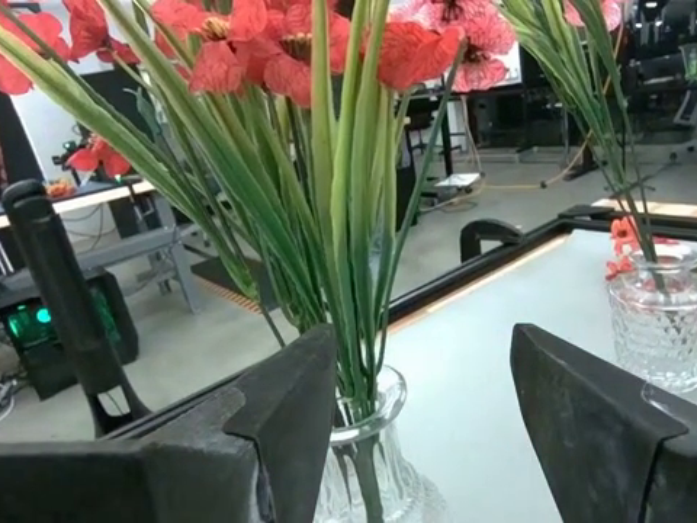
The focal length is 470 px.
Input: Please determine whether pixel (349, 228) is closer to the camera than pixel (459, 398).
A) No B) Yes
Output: B
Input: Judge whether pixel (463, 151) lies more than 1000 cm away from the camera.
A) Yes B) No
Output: B
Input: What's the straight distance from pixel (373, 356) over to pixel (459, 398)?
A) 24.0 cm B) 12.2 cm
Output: A
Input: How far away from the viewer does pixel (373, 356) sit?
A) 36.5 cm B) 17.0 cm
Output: B
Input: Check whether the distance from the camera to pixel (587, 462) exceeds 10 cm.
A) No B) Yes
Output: A
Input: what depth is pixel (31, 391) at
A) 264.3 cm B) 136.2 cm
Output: A
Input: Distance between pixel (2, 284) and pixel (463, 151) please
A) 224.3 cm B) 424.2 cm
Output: B
